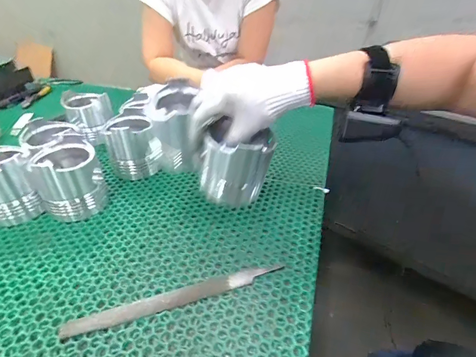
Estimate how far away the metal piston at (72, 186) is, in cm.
44.1
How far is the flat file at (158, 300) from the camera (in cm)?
32.6
